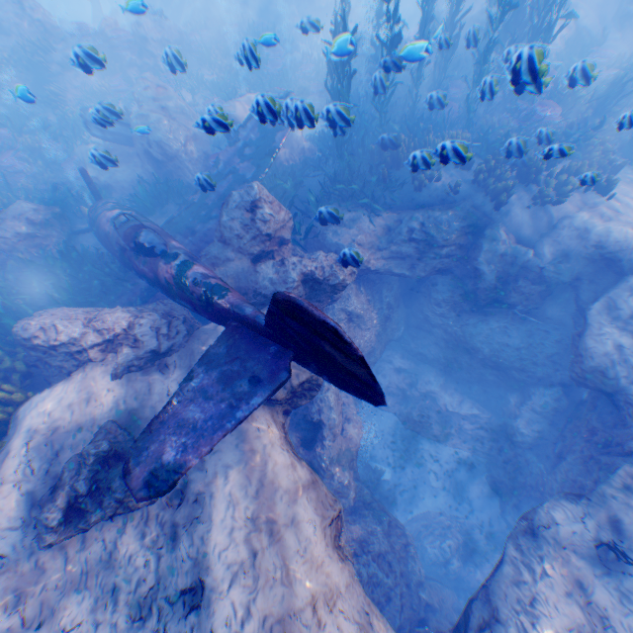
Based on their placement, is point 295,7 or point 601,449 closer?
point 601,449

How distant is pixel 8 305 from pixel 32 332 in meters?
2.64

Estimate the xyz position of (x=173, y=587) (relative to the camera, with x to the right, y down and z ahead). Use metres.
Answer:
(-1.90, 3.61, 4.21)

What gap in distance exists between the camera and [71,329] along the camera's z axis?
611 cm

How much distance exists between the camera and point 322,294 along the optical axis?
7449 millimetres

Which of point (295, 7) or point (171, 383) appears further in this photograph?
point (295, 7)

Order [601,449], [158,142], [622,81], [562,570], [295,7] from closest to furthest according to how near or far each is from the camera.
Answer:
[562,570] → [601,449] → [158,142] → [622,81] → [295,7]

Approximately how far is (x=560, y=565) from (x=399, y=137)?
11.6 meters

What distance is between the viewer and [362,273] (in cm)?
983

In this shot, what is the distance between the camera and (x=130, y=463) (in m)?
3.94

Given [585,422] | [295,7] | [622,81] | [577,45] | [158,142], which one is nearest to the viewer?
[585,422]

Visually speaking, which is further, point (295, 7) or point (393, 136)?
point (295, 7)

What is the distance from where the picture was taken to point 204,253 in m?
7.70

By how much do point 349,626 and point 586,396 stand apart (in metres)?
8.92

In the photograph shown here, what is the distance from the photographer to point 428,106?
845 centimetres

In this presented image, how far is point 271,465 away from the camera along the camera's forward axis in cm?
498

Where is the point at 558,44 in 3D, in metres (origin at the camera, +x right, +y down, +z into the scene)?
(11.54, -13.01, 15.11)

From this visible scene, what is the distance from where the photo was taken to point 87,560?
4598 mm

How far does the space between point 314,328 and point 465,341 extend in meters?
9.48

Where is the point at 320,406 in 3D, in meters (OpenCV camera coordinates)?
(0.11, 2.27, 7.92)

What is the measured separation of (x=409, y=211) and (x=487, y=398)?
768 cm

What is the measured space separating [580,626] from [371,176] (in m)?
11.2

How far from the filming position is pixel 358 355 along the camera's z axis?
3172 millimetres
